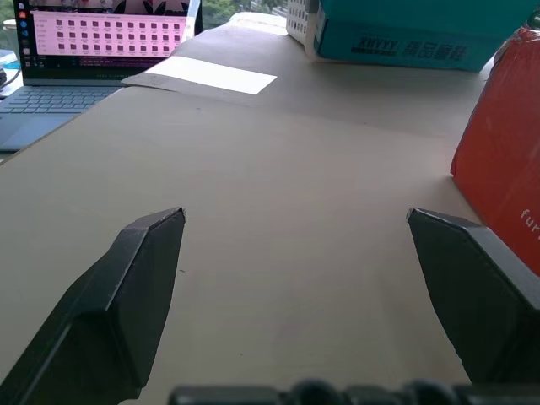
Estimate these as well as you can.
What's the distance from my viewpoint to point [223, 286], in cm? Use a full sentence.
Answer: The range from the camera to point [223, 286] is 13.1 centimeters.
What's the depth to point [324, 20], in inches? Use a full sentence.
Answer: The camera is separated from point [324, 20] by 13.1 inches.
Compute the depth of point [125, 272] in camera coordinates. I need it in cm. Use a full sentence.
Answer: The distance from the camera to point [125, 272] is 6.4 centimeters.
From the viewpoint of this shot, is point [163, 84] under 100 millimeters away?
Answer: No.
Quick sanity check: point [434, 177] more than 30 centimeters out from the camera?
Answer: No.
